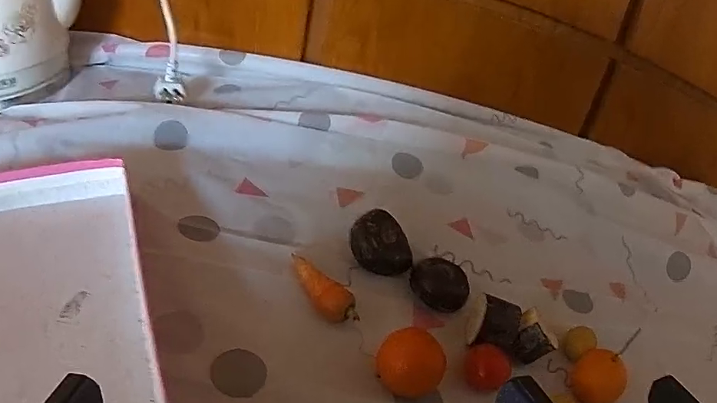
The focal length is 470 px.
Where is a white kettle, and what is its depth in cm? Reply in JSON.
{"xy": [9, 21], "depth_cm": 38.1}
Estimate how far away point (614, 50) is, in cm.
47.2
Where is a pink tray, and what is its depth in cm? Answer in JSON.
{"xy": [4, 284], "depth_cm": 25.8}
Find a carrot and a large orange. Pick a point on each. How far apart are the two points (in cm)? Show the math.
Carrot: at (333, 301), depth ≈ 28.2 cm
Large orange: at (410, 363), depth ≈ 23.8 cm
Difference in the image plane ≈ 4.7 cm
Depth difference = 28.2 - 23.8 = 4.4 cm
Straight-line distance = √(difference in the image plane² + depth difference²) = √(4.7² + 4.4²) = 6.4 cm
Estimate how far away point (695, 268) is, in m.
0.357
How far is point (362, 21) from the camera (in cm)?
50.8
